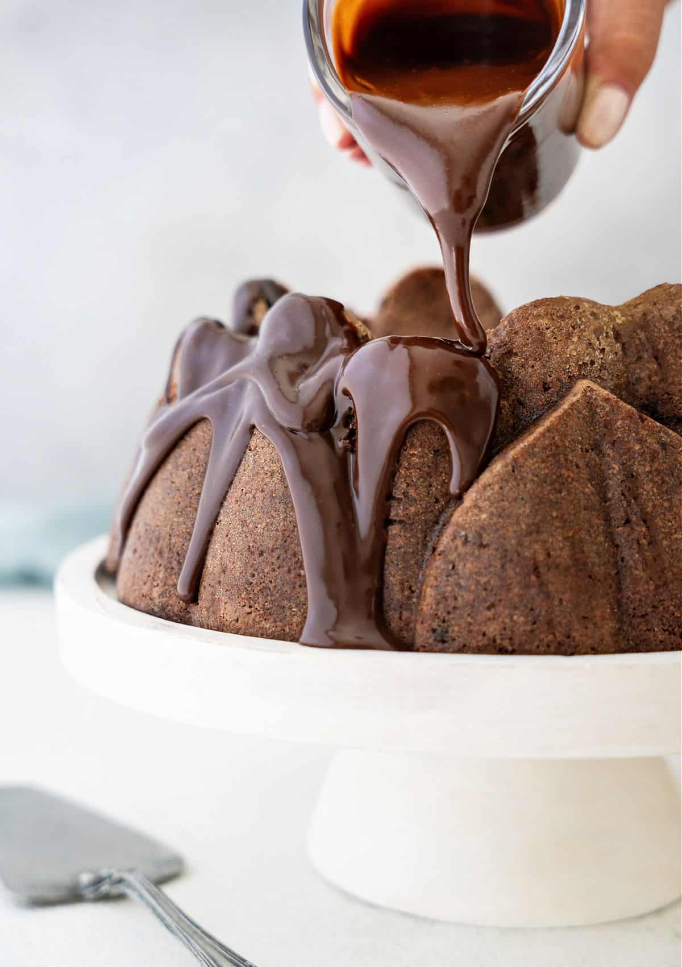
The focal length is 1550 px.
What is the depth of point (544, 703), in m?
0.441
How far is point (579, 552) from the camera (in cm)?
46.9
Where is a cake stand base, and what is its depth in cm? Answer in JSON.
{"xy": [502, 835], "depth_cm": 52.9}
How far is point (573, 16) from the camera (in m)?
0.499
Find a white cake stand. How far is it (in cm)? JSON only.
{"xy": [428, 756], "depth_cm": 53.6}
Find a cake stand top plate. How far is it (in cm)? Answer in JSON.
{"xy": [364, 686], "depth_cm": 44.8}
